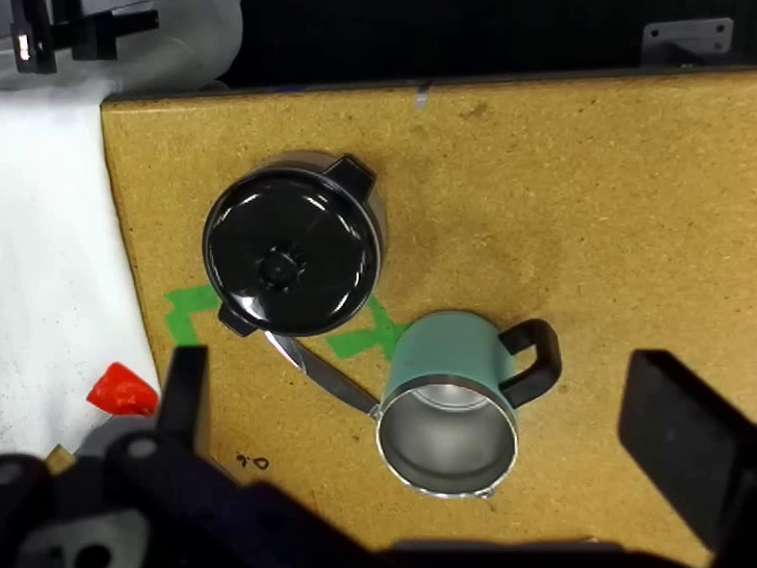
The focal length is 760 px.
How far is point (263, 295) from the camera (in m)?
0.54
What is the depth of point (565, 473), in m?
0.62
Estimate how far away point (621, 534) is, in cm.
63.2
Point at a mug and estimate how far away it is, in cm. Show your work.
Location: (451, 407)
Opposite edges: (432, 494), (490, 324)
Span in the image = √((490 - 432)² + (494 - 324)²) = 180 px
Actual span ≈ 12.8 cm
Distance = focal length × actual span / span in the image = 760 × 12.8 / 180 = 54.0 cm
